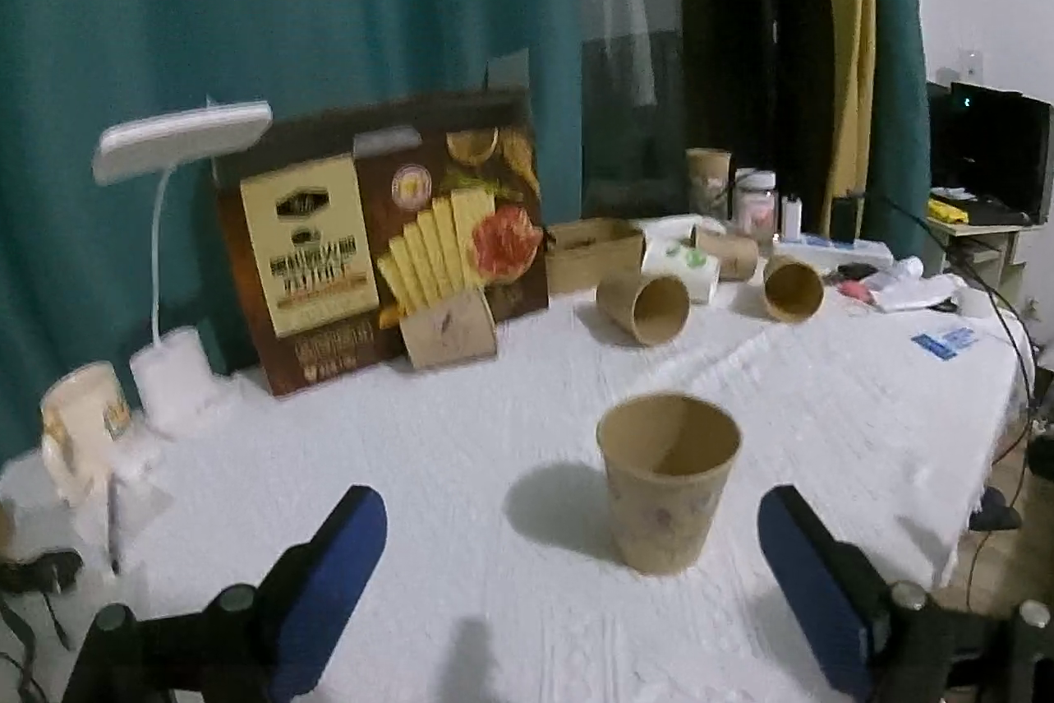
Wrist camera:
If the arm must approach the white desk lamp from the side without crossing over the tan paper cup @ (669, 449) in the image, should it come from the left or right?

left

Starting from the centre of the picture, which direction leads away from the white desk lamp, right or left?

right

